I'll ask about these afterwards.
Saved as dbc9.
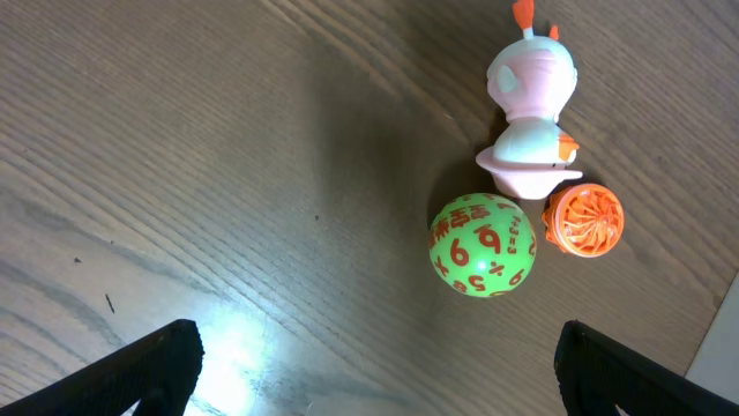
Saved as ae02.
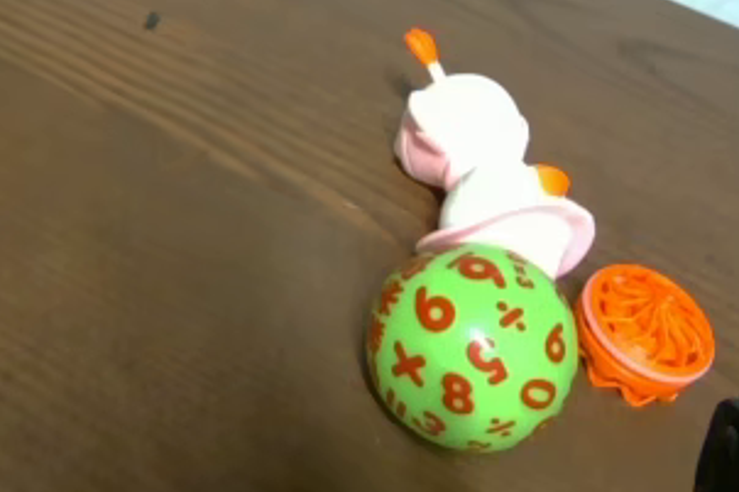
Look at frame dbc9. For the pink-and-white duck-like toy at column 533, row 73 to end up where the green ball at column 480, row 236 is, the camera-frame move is 0.040 metres left, 0.100 metres down and 0.023 metres back.
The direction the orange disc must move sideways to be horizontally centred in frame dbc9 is left.
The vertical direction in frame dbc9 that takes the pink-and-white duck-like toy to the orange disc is down.
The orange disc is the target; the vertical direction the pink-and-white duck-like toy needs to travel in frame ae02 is down.
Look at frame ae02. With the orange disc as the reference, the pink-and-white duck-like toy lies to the left in the picture.
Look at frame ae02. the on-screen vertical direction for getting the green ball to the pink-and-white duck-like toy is up
